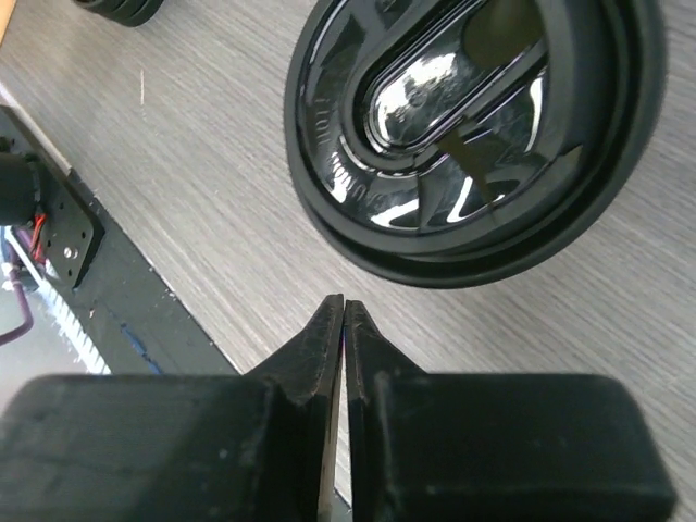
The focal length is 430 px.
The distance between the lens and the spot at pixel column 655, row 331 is 15.9 cm.
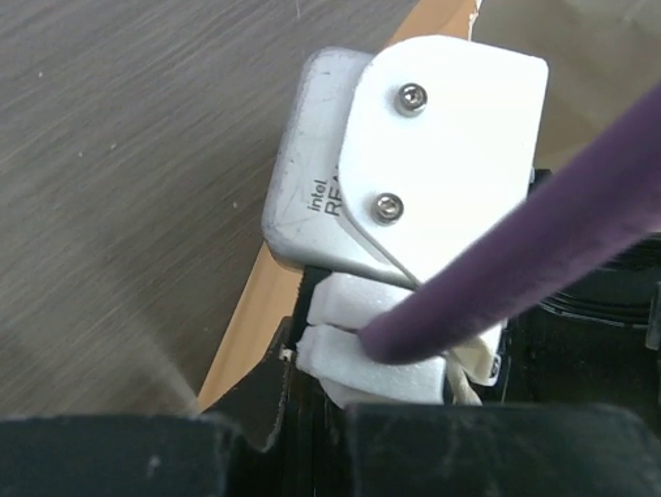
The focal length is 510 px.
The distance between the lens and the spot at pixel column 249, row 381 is 9.7 cm.
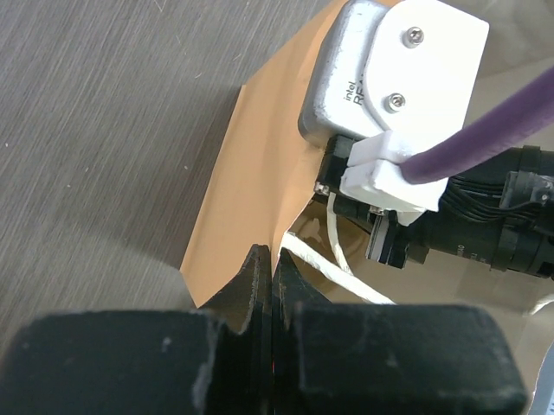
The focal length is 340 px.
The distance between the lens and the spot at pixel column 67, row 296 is 31.7 cm.
